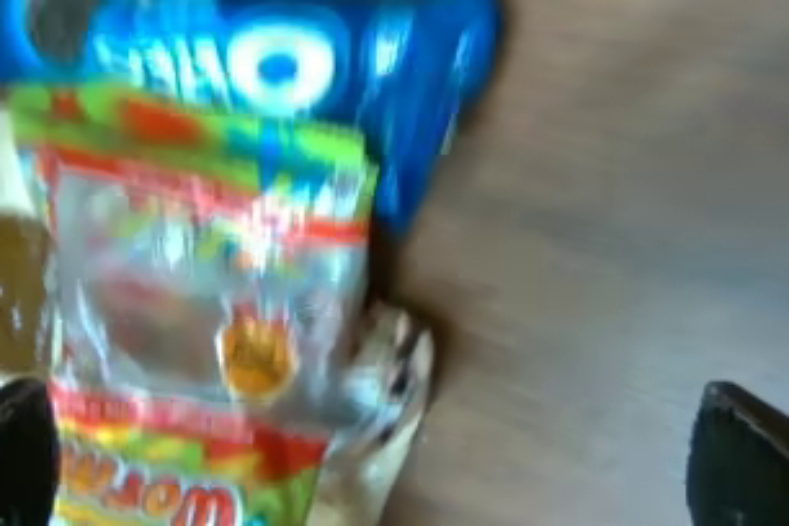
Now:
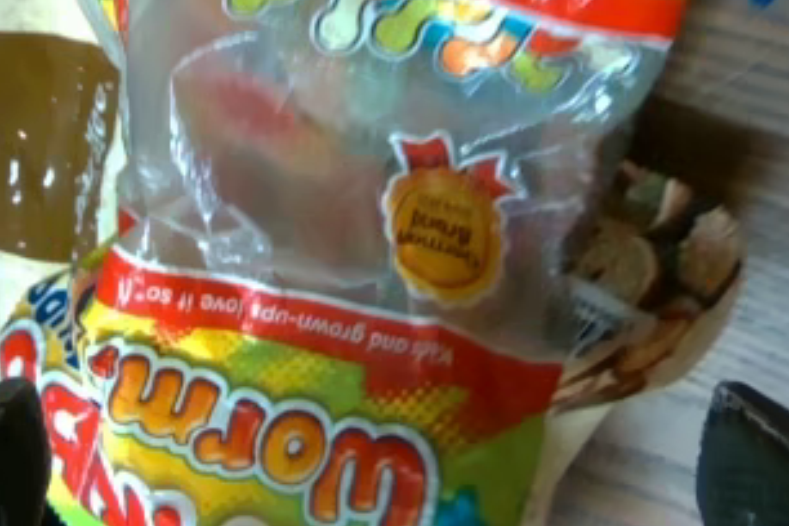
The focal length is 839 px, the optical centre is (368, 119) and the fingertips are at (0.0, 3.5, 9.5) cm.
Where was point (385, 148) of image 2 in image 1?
[218, 308]
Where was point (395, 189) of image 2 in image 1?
[224, 334]
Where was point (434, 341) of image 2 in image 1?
[246, 425]
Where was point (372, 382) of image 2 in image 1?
[209, 453]
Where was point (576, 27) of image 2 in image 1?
[305, 242]
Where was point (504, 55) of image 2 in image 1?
[268, 259]
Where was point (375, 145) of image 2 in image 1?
[211, 307]
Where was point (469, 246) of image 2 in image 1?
[271, 365]
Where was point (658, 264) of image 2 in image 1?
[397, 368]
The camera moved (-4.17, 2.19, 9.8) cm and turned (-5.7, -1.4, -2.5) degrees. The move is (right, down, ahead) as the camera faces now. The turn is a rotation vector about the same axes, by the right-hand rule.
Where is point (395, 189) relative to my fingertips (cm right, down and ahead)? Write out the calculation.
In image 1: (224, 334)
Lens distortion: small
Corrected for the turn = (224, 334) rotated by (5.7, 1.4, 2.5) degrees = (240, 241)
Parallax in x = 240 - 395 = -155 px
Pixels from centre = 240 - 368 = -128 px
Depth = (focal length * move right - pixels from centre * move ahead) / parallax = (839 * (-4.17) - (-128) * 9.8) / (-155) = (-3498.63 - (-1254.4)) / (-155) = -2244.23 / (-155) = 14.5 cm
Right of the camera = (x - centre x) * depth / focal length = (395 - 368) * 14.5 / 839 = 0.5 cm
Down from the camera = (y - centre y) * depth / focal length = (189 - 119) * 14.5 / 839 = 1.2 cm
From the fingertips = (right, down, depth) - fingertips = (0.5, 1.2, 14.5) - (0.0, 3.5, 9.5) = (0.5, -2.3, 5.0) cm
Would the fingertips close on that exact spot? no
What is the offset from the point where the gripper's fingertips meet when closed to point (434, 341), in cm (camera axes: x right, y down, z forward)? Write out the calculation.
In image 1: (246, 425)
Lens distortion: small
Corrected for the turn = (246, 425) rotated by (5.7, 1.4, 2.5) degrees = (259, 328)
Parallax in x = 259 - 434 = -175 px
Pixels from centre = 259 - 368 = -109 px
Depth = (focal length * move right - pixels from centre * move ahead) / parallax = (839 * (-4.17) - (-109) * 9.8) / (-175) = (-3498.63 - (-1068.2)) / (-175) = -2430.43 / (-175) = 13.9 cm
Right of the camera = (x - centre x) * depth / focal length = (434 - 368) * 13.9 / 839 = 1.1 cm
Down from the camera = (y - centre y) * depth / focal length = (341 - 119) * 13.9 / 839 = 3.7 cm
From the fingertips = (right, down, depth) - fingertips = (1.1, 3.7, 13.9) - (0.0, 3.5, 9.5) = (1.1, 0.2, 4.4) cm
Would the fingertips close on that exact spot? no
